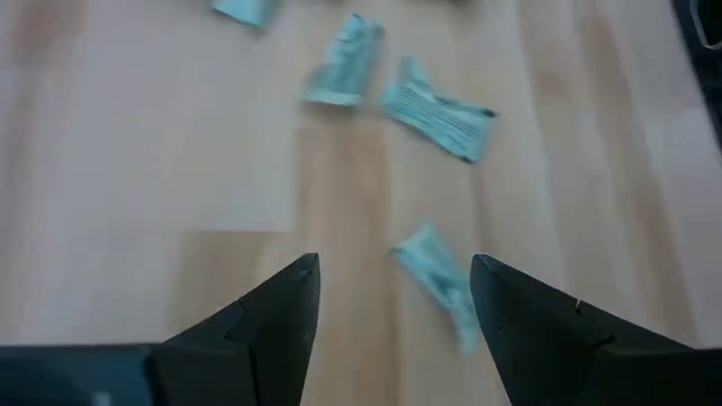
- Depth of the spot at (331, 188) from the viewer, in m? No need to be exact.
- 0.16 m
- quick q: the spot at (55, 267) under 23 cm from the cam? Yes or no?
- yes
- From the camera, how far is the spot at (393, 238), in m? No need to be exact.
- 0.16 m
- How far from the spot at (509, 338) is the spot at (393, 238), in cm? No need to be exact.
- 8 cm
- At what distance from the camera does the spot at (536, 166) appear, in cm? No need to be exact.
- 19 cm
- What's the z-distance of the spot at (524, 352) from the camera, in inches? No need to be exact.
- 3 in
